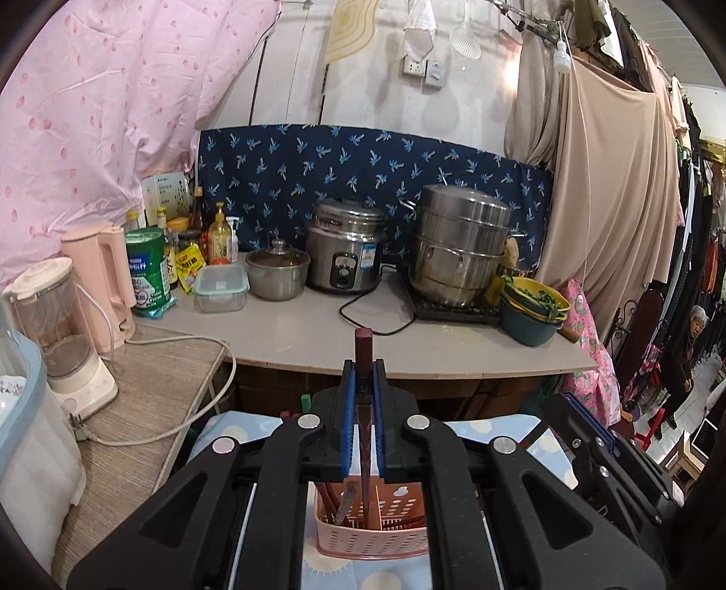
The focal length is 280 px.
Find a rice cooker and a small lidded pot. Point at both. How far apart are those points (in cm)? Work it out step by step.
Rice cooker: at (347, 245), depth: about 76.4 cm
Small lidded pot: at (277, 270), depth: about 71.6 cm
Offset in the image plane: about 19.8 cm
Depth offset = 76.4 - 71.6 = 4.8 cm
Total distance = sqrt(offset in the image plane^2 + depth offset^2) = sqrt(19.8^2 + 4.8^2) = 20.4 cm
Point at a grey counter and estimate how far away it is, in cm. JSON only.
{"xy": [409, 345], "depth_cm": 65.6}
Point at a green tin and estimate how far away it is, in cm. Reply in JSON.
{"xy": [145, 268], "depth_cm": 50.6}
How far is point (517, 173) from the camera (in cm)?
94.0
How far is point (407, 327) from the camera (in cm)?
73.2
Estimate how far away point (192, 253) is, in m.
0.74
